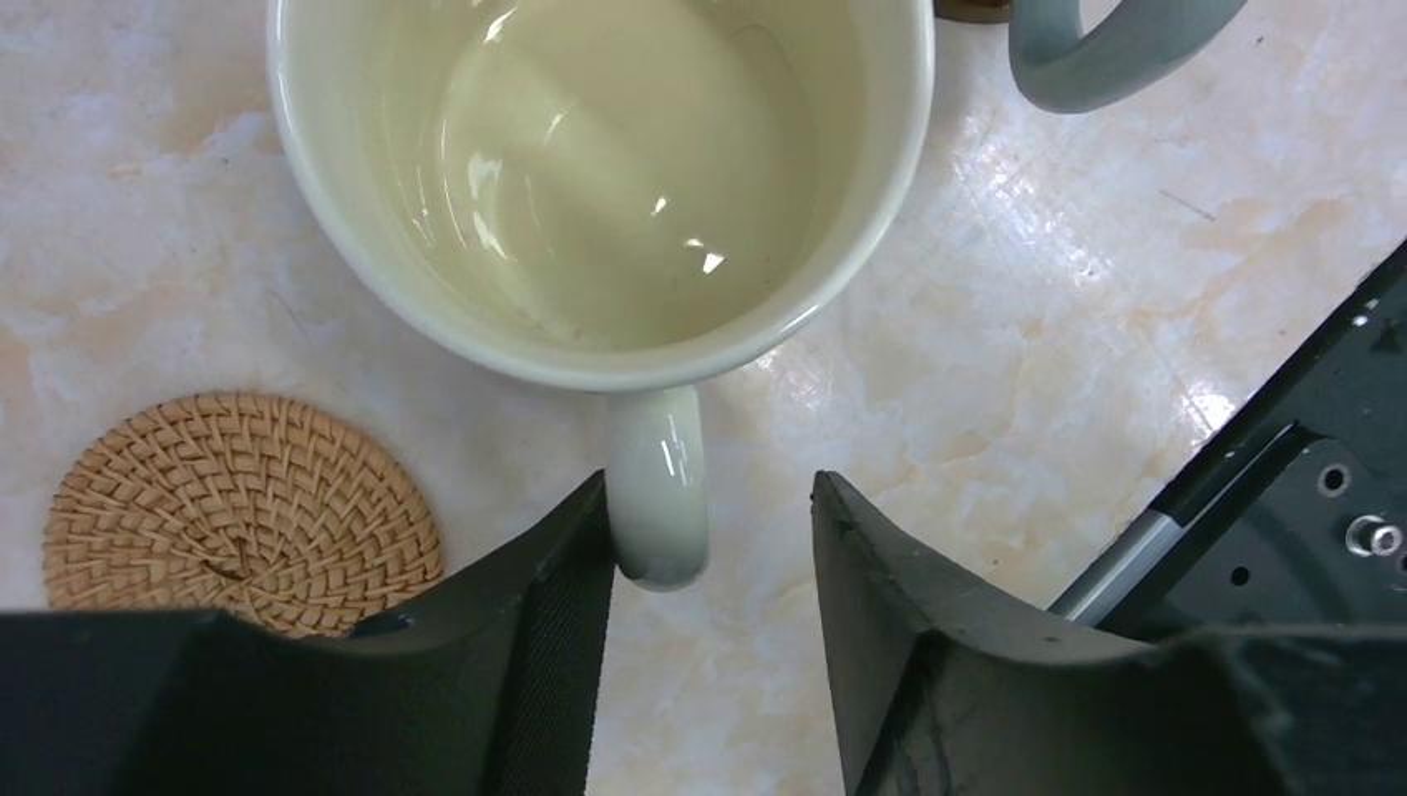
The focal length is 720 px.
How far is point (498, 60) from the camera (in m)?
0.150
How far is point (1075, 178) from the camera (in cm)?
20.3
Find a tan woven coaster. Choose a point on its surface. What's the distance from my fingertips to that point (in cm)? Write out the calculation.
Where the fingertips would meet: at (715, 491), depth ≈ 14.9 cm
Tan woven coaster: at (231, 506), depth ≈ 18.7 cm
Forward = object depth − fingertip depth = 18.7 − 14.9 = 3.8 cm
Right of the fingertips ≈ -12.8 cm
Down from the fingertips ≈ 0.9 cm
Distance = √(forward² + right² + down²) = √(3.8² + (-12.8)² + 0.9²) = 13.4 cm
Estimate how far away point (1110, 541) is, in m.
0.221
